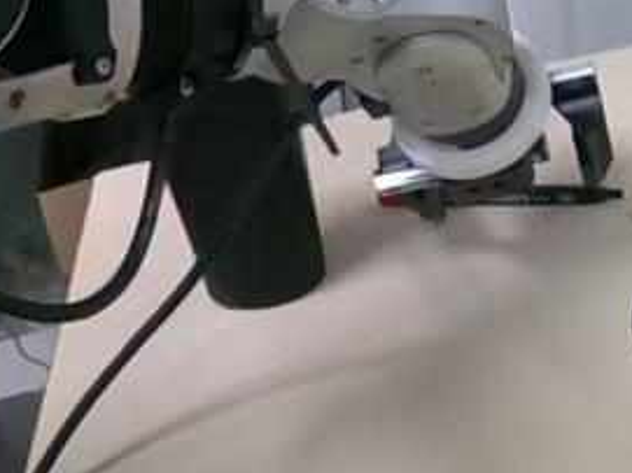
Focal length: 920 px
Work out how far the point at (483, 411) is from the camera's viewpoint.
approximately 34.5 centimetres
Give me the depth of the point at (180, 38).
approximately 29.1 centimetres
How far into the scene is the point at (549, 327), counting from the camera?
approximately 38.9 centimetres
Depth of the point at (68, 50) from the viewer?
approximately 26.1 centimetres
